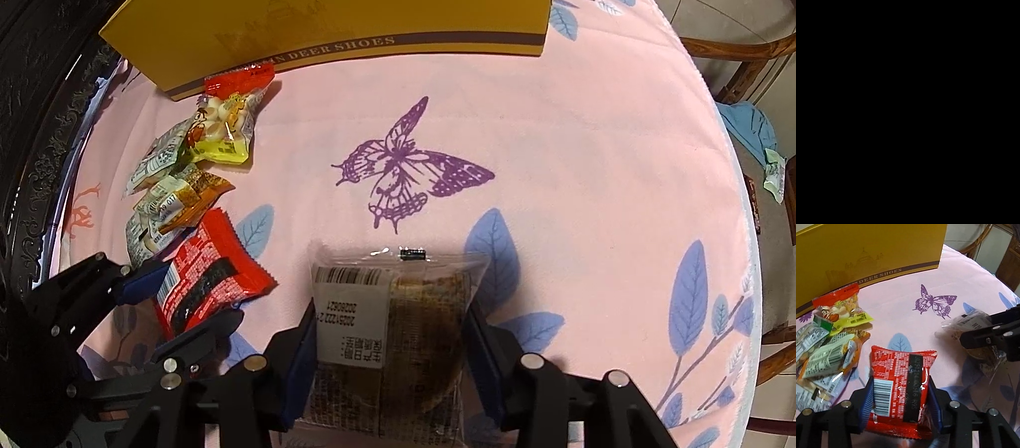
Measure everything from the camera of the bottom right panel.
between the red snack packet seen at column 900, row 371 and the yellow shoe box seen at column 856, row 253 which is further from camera The yellow shoe box, I'd say.
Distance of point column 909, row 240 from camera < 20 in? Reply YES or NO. YES
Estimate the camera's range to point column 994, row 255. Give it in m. Estimated at 0.736 m.
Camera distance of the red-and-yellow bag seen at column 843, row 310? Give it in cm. I'd estimate 14.9 cm.
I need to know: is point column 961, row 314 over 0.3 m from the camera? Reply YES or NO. NO
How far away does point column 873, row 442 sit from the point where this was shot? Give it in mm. 91 mm.
